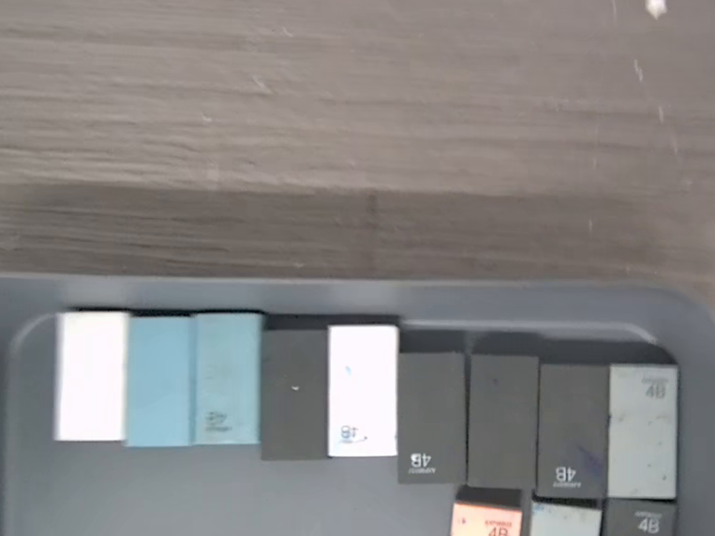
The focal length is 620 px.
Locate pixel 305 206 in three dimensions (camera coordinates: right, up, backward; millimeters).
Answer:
(-18, 20, -254)

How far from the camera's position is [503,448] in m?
0.211

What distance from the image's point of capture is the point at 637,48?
0.236m

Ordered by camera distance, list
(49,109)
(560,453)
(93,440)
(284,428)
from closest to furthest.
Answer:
(560,453) → (284,428) → (93,440) → (49,109)

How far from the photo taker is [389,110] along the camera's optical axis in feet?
0.828

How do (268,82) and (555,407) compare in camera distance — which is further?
(268,82)

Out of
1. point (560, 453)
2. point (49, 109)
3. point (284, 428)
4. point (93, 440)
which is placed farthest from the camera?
point (49, 109)

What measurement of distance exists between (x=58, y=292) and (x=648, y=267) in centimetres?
21.3

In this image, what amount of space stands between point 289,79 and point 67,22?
0.300 feet

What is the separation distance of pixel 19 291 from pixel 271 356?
3.46 inches

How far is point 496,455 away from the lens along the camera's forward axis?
211 millimetres

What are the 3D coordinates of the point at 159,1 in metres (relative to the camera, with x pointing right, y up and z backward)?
(-0.073, 0.094, -0.279)

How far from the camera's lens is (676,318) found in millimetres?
195

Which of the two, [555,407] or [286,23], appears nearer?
[555,407]

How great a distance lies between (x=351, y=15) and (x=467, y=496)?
17.8 cm

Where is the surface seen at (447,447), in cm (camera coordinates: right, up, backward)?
(3.2, -6.0, -21.5)

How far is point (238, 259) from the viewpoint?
0.257m

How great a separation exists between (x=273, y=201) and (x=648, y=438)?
0.538 ft

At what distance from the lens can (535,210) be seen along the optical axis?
234mm

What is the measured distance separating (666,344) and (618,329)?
0.018 meters

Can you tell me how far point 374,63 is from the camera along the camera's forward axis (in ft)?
0.842

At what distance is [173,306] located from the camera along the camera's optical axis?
0.240 m

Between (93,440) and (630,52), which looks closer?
(630,52)
